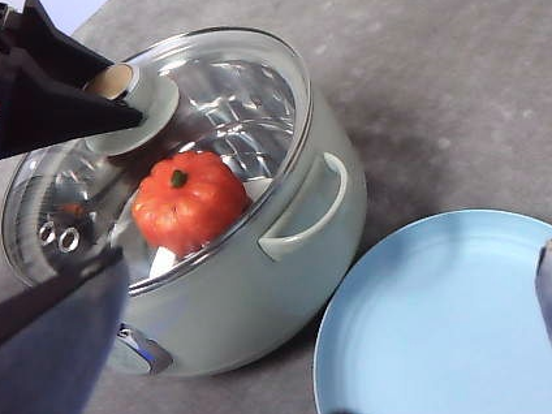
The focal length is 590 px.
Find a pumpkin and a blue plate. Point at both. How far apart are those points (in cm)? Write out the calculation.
Pumpkin: at (189, 201), depth ≈ 41.3 cm
Blue plate: at (456, 333), depth ≈ 39.1 cm
Gap in the image plane ≈ 20.2 cm
Depth gap = 41.3 - 39.1 = 2.2 cm
Total distance = √(gap in the image plane² + depth gap²) = √(20.2² + 2.2²) = 20.3 cm
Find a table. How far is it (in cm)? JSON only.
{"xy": [534, 34], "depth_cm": 54.4}
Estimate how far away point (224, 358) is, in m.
0.388
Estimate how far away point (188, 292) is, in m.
0.341
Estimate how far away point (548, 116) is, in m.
0.479
